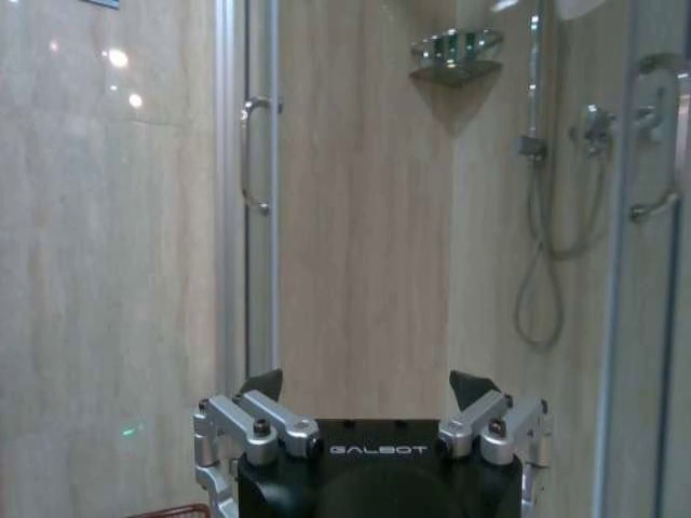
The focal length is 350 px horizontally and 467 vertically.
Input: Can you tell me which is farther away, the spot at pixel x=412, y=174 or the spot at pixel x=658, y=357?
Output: The spot at pixel x=412, y=174
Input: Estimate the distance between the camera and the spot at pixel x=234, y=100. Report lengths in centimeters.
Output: Around 89.5 centimeters
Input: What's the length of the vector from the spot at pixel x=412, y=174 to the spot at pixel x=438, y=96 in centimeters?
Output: Around 23.1 centimeters
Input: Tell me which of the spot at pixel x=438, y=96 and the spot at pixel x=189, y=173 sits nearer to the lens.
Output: The spot at pixel x=189, y=173
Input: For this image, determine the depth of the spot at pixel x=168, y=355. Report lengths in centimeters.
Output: Around 92.6 centimeters
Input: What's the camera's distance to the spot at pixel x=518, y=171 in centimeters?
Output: Around 101.7 centimeters
